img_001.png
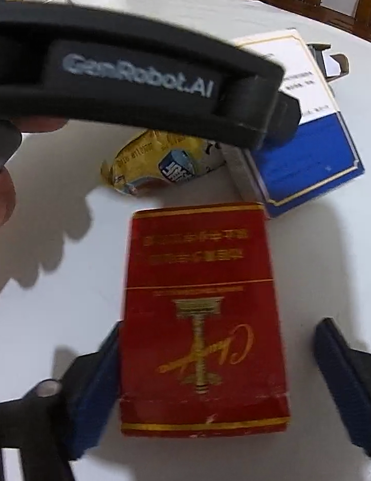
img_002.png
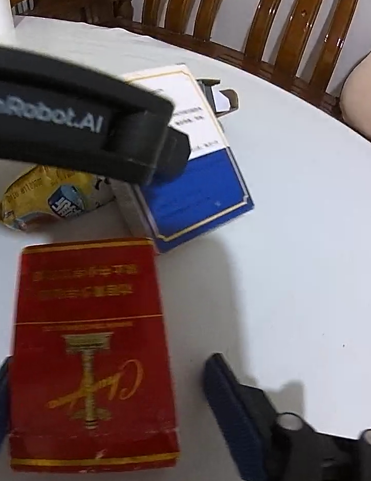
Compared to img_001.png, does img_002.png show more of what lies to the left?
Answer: no
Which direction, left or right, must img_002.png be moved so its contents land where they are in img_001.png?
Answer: right
